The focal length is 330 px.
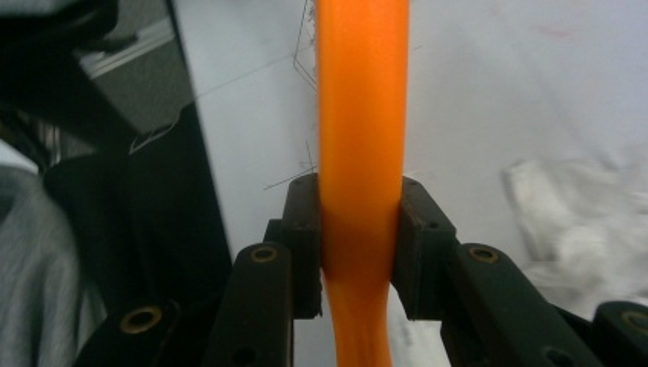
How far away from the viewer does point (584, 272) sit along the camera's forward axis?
6.00 inches

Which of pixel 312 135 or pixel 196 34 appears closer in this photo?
pixel 312 135

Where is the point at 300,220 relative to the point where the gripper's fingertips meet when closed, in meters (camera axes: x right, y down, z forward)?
(-0.014, 0.002, -0.033)

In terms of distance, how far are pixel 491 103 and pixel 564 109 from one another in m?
0.04

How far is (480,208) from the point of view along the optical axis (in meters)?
0.17

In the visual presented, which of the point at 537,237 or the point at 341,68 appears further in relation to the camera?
the point at 537,237

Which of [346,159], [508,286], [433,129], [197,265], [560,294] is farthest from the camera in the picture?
[197,265]

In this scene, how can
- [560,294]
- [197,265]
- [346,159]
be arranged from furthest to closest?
[197,265] → [560,294] → [346,159]

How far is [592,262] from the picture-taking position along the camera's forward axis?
0.15 meters

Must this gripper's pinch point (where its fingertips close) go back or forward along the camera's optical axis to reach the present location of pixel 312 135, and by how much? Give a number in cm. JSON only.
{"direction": "forward", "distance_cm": 9.2}

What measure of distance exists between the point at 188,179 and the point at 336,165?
218 millimetres

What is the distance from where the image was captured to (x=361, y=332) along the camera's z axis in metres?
0.09

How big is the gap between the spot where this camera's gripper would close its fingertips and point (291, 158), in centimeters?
9.9

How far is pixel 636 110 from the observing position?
168 millimetres

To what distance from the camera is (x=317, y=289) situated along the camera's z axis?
3.08 inches

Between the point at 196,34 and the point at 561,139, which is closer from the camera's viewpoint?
the point at 561,139

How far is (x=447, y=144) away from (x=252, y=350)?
6.52 inches

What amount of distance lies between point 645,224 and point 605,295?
0.04 meters

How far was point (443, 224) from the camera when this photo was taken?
7.7cm

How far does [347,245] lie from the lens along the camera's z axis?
0.289ft

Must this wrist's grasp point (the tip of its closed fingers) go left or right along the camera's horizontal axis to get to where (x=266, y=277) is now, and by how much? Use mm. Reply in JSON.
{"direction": "left", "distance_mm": 20}

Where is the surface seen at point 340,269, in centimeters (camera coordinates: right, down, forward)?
(0.5, 2.4, 9.0)

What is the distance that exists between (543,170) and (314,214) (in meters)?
0.15

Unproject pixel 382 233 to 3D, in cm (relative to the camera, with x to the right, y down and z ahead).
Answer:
(1.6, 1.3, 8.8)

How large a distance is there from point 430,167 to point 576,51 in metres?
0.10

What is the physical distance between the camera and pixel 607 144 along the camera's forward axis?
16.7cm

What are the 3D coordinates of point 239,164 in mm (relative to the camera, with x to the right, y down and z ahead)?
(-53, -12, 211)
